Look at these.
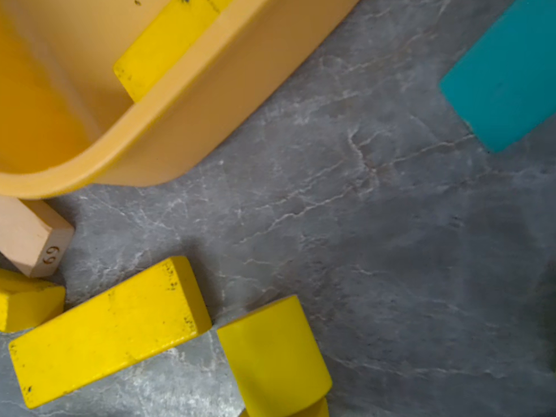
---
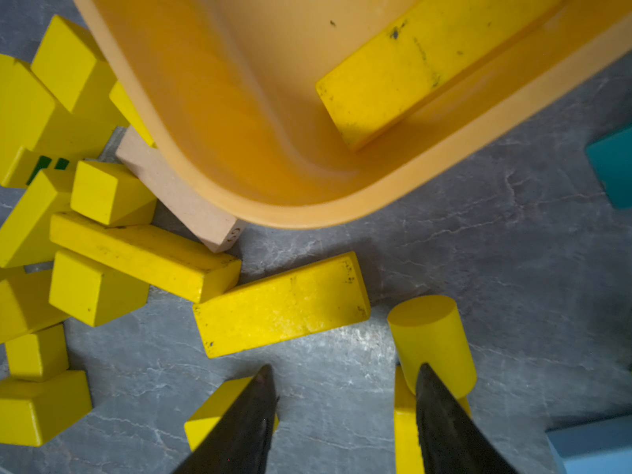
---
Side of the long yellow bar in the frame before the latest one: left.
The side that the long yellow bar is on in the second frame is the left.
